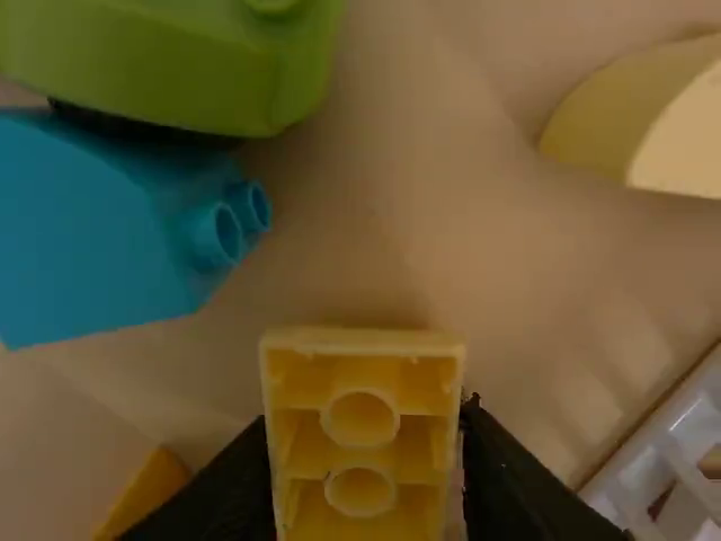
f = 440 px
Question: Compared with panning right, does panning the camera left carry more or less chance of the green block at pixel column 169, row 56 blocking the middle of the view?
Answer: More

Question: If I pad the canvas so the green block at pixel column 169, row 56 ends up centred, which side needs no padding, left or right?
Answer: Right

